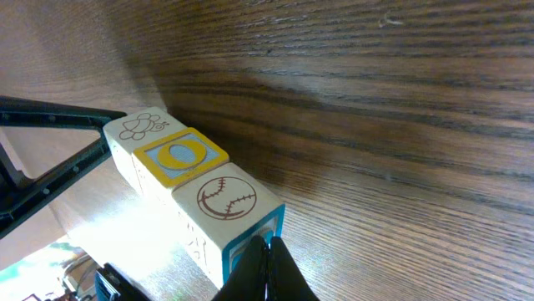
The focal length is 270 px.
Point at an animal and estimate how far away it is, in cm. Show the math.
Location: (143, 124)
Opposite edges: (119, 136), (159, 118)
Size in pixels = √((159 − 119)² + (136 − 118)²) = 44 px
True size ≈ 2.0 cm
Depth = focal length × true size ÷ size in pixels = 270 × 2.0 ÷ 44 = 12.3 cm
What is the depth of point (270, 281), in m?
0.07
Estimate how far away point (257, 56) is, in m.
0.10
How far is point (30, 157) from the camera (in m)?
0.55
